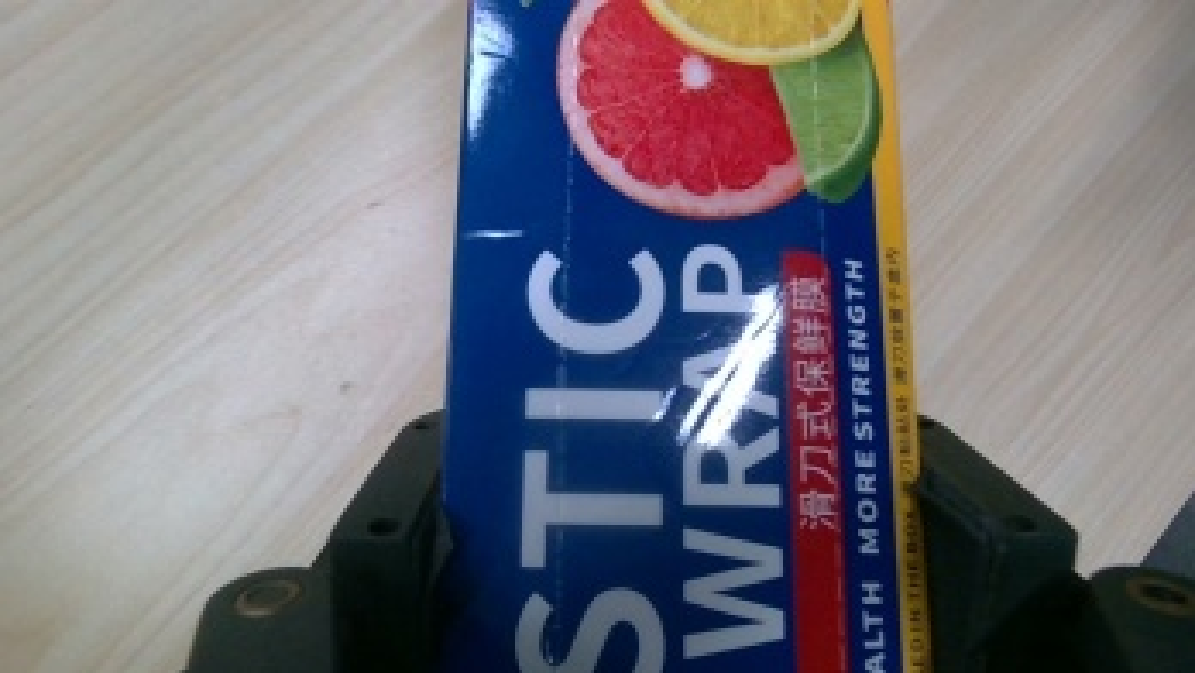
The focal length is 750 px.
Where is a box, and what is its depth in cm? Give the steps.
Position in the image: (671, 448)
Endpoints: (448, 412), (915, 412)
Apparent size = 915 - 448 = 467 px
Actual size ~ 5.3 cm
Distance = focal length * actual size / apparent size = 750 * 5.3 / 467 = 8.5 cm
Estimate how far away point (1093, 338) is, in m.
0.259
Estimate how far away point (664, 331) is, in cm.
8.6
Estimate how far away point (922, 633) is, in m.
0.080
